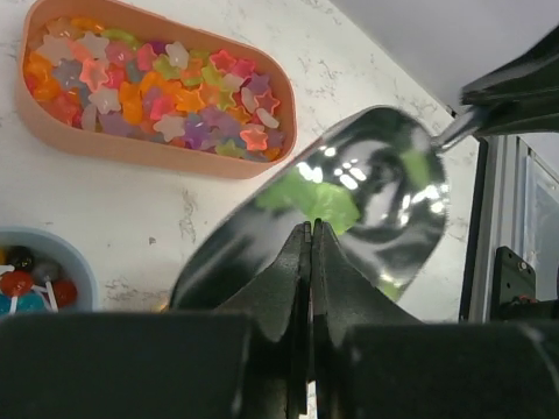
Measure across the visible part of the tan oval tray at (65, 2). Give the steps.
Actual size ≈ 10.6 cm
Edges: (146, 164), (170, 20)
Size in pixels = √((170 - 146)² + (164 - 20)²) = 146 px
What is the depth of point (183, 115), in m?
0.33
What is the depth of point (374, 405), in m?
0.03
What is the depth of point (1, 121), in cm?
27.6
